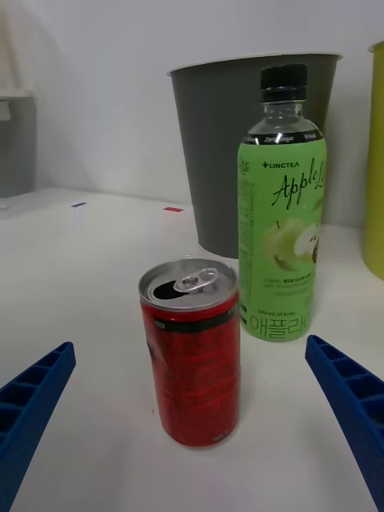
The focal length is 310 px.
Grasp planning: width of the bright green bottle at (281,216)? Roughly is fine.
0.06 metres
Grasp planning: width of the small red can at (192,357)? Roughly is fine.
0.05 metres
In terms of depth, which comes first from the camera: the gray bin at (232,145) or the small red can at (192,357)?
the small red can
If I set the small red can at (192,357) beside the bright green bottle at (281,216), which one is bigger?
the bright green bottle
